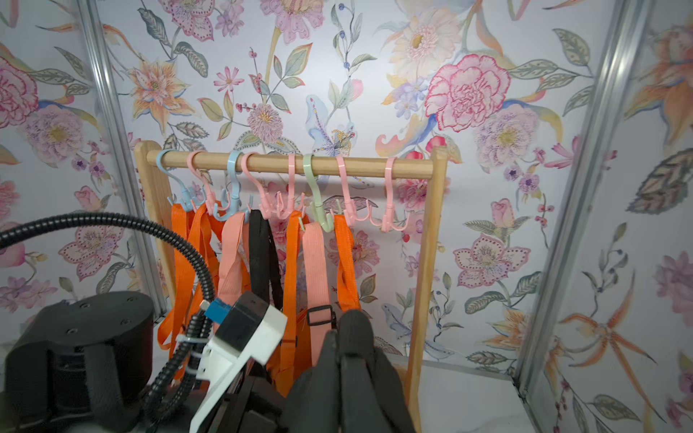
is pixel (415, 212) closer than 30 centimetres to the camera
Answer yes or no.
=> no
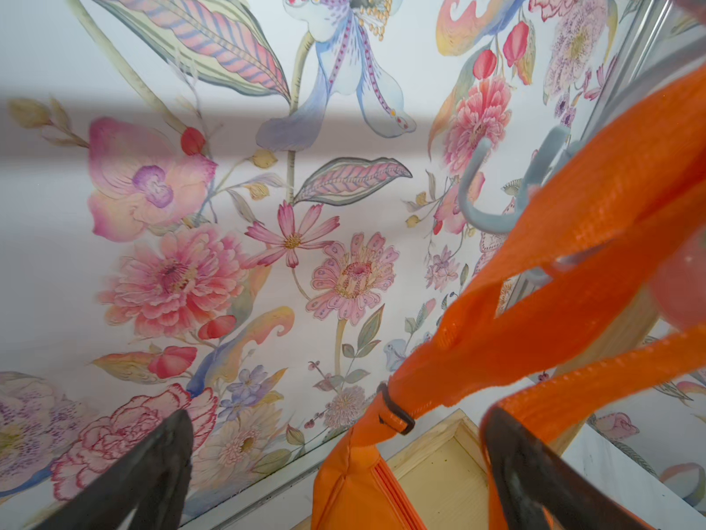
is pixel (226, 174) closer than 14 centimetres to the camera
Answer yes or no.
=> no
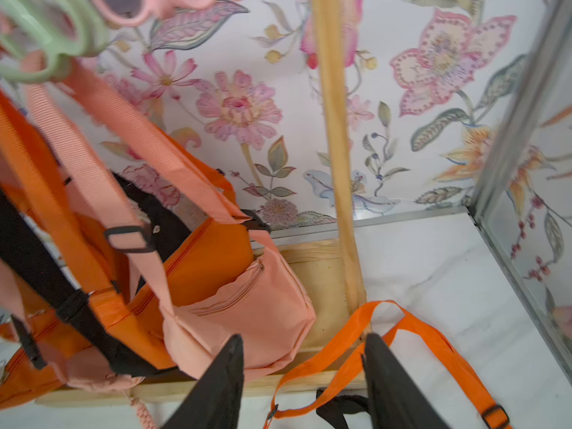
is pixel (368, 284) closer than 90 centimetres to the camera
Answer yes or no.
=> yes
